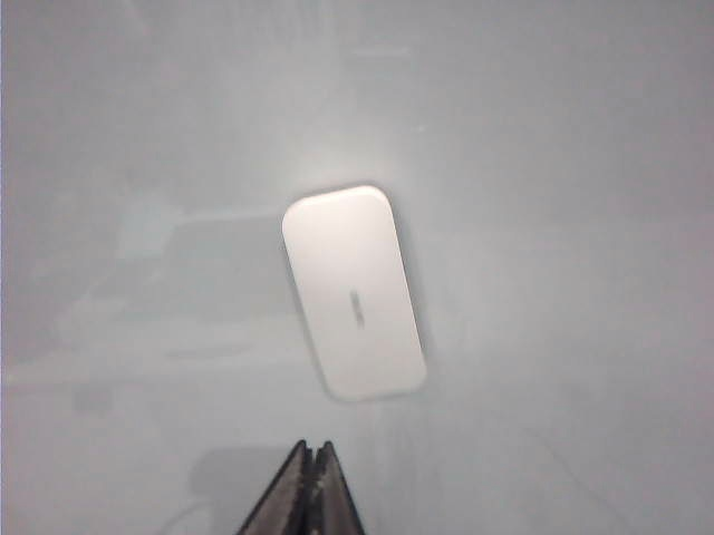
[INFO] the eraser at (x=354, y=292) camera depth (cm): 29.8
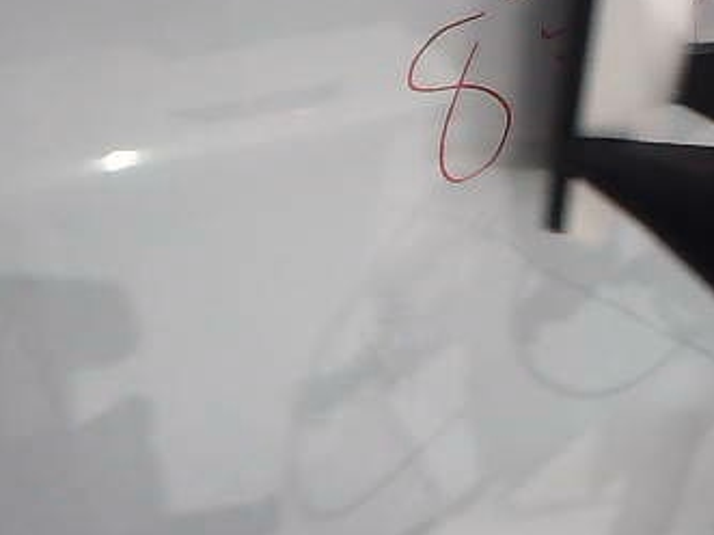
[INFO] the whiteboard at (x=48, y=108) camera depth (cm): 26.2
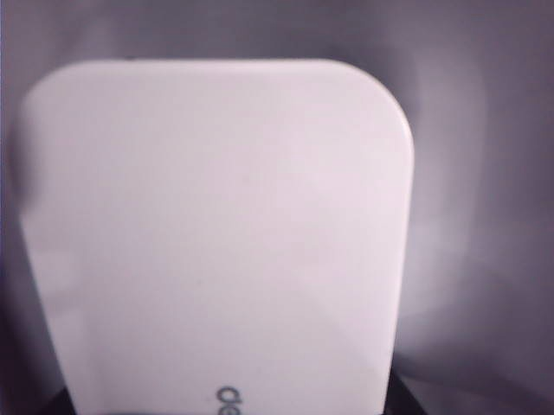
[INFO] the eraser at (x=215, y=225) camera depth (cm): 6.2
